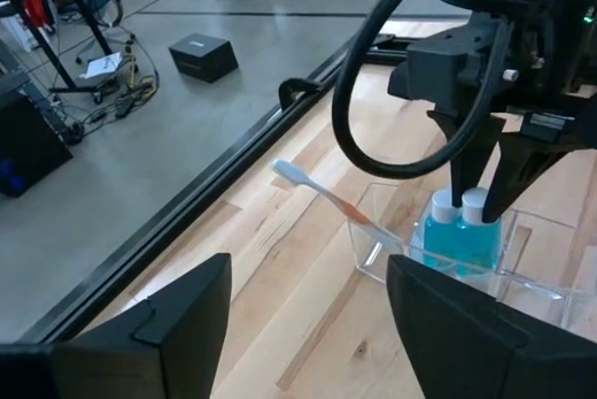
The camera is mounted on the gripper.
the toothbrush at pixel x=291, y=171 axial distance ahead of gripper - 18.5 centimetres
camera-to-white cap at pixel x=444, y=213 distance - 30.1 centimetres
the white cap at pixel x=444, y=213 lateral displacement from the fingertips - 12.7 centimetres to the right
